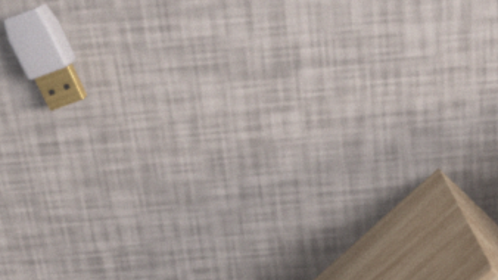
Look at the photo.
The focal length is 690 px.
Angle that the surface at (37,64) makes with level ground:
0°
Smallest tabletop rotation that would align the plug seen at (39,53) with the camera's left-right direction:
69°
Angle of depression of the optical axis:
70°
